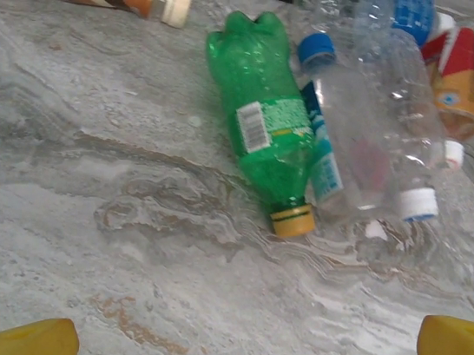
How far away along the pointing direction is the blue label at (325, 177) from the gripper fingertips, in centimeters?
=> Around 16.7 centimeters forward.
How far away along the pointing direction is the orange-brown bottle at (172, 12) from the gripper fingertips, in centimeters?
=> Around 24.7 centimeters forward.
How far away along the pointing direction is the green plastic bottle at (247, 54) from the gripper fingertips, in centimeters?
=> Around 18.8 centimeters forward.
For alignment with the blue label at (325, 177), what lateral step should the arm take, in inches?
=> 2.3 inches to the right or so.
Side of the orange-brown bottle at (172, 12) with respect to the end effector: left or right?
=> It's left for the orange-brown bottle at (172, 12).
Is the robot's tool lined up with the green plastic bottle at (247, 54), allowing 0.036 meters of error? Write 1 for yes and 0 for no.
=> 0
